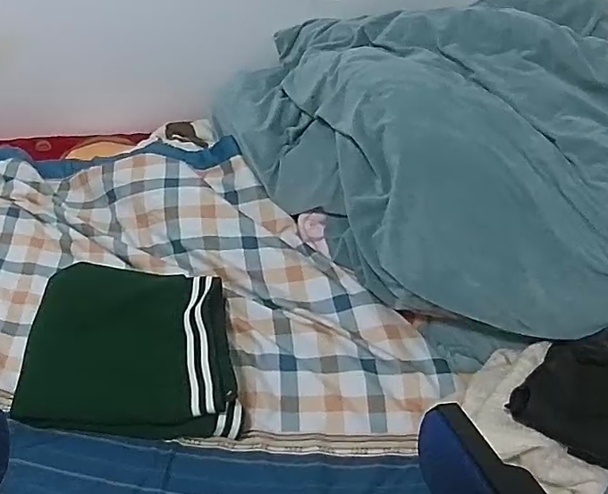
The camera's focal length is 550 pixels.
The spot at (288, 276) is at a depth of 114.2 centimeters.
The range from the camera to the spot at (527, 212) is 98.0 centimeters.
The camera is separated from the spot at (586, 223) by 97.0 centimeters.
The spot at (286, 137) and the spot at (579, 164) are 60.1 centimeters apart.
